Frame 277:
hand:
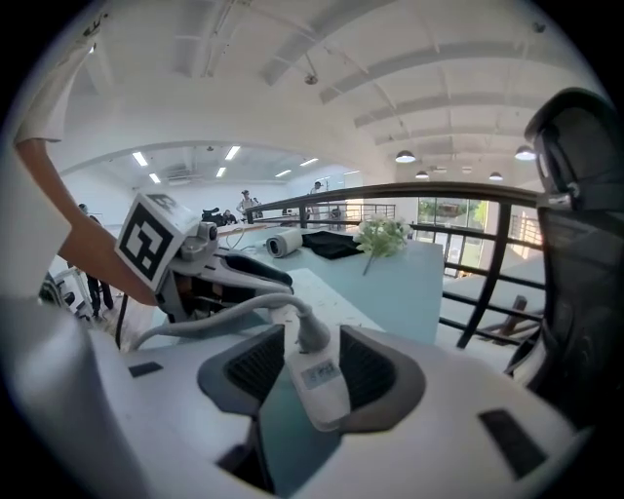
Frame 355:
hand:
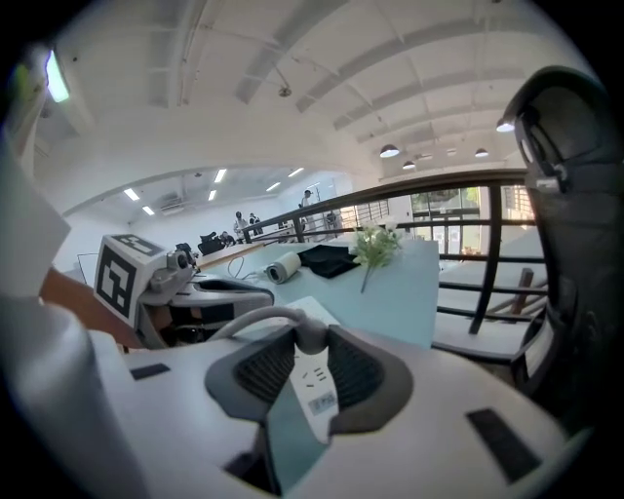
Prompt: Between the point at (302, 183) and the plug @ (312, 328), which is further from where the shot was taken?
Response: the point at (302, 183)

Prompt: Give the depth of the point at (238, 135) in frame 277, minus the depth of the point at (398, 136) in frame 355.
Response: -257.4 centimeters

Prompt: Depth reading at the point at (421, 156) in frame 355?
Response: 476.2 centimeters

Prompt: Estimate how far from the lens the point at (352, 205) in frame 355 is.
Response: 94.2 centimeters

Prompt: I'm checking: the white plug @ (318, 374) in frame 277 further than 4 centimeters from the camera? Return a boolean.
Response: true

